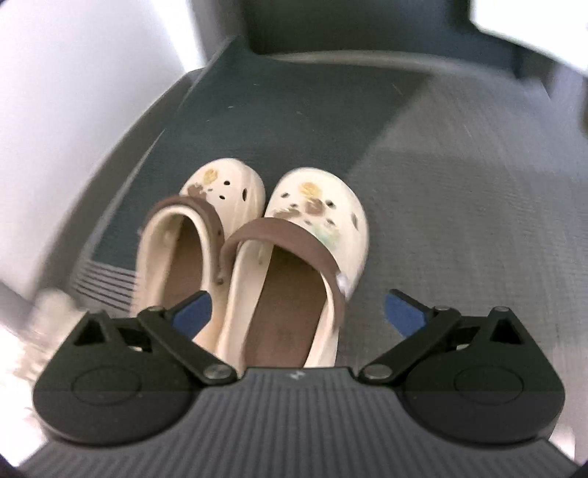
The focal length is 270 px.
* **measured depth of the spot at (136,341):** 7.9 cm
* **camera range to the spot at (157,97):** 46.5 cm
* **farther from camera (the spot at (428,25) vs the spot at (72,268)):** the spot at (428,25)
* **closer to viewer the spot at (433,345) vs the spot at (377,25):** the spot at (433,345)
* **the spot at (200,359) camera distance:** 6.6 cm
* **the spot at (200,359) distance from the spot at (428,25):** 79.7 cm
